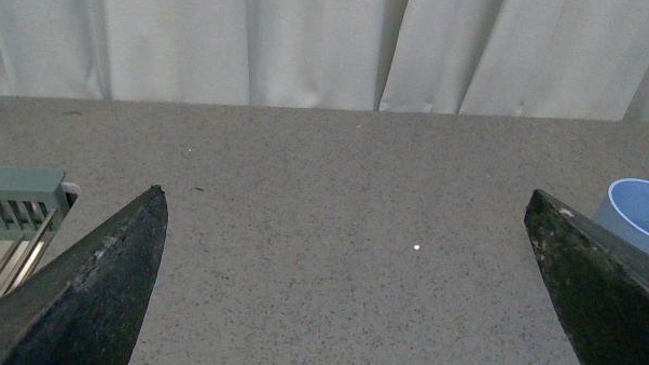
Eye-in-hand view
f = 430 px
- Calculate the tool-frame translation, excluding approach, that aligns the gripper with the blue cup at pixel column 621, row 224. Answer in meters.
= 0.253 to the right, 0.181 down
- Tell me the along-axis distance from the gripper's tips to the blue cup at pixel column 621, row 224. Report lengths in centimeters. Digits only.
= 18.4
